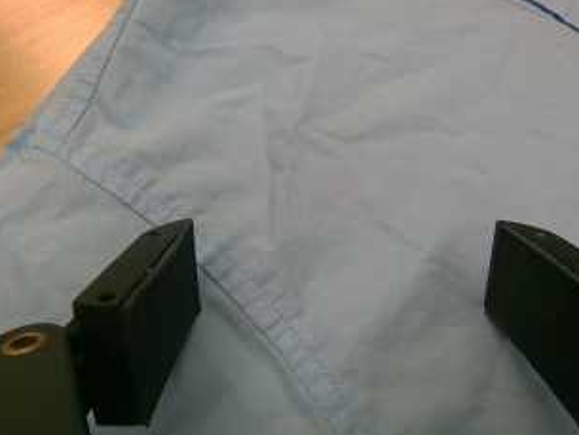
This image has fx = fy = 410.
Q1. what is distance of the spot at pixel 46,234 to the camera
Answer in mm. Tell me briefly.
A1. About 109 mm from the camera.

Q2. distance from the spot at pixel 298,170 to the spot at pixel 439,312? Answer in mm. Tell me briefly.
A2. Estimated: 54 mm.

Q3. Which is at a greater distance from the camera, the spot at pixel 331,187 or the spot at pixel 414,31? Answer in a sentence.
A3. The spot at pixel 414,31, it's more distant.

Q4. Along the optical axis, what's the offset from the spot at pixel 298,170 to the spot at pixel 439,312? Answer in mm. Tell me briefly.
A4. Something like -22 mm.

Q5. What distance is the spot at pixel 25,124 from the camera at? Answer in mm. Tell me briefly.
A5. Depth: 125 mm.

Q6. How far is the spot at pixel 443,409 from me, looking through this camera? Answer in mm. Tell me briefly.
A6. 86 mm from the camera.

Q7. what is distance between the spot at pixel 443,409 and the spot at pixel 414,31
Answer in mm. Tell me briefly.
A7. roughly 124 mm

